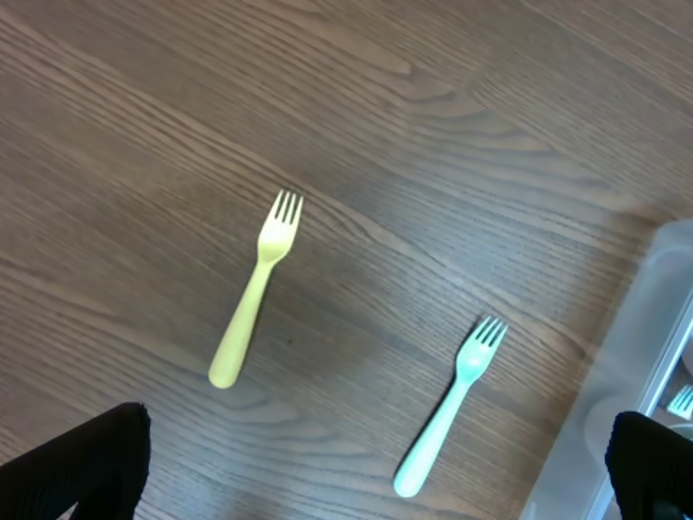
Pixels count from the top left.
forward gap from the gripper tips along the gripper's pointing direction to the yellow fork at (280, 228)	0.266 meters
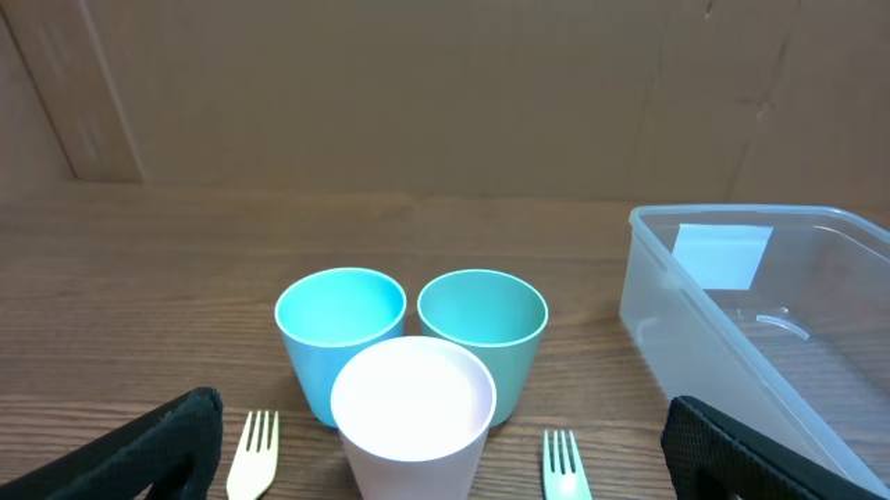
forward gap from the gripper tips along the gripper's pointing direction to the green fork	0.112 meters
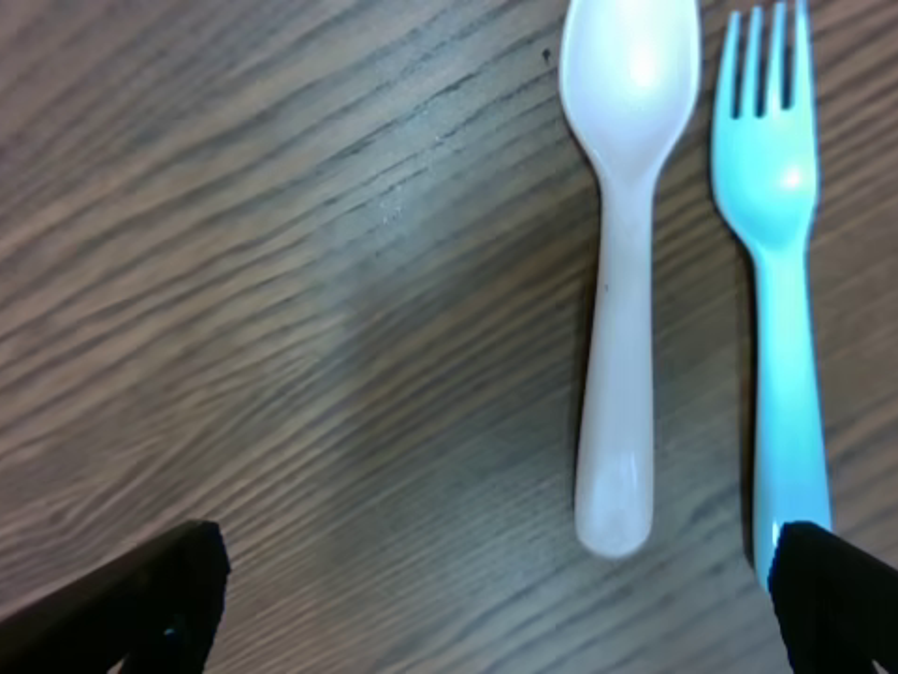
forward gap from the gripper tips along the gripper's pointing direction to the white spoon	0.082 meters
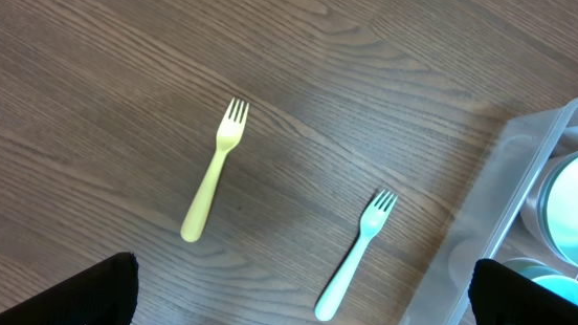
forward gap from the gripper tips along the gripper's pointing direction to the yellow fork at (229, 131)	0.263 meters
